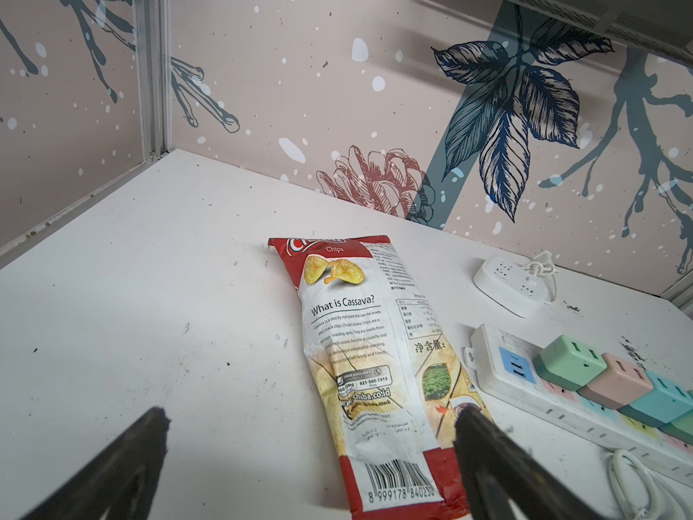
> Viewing the camera frame correctly, on which side of the gripper is the white power strip, right or left? Answer in JSON.
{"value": "right"}
> Looking at a transparency of this image from the side where it reads correctly, is the white power strip to the left or right? Answer in JSON.
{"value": "right"}
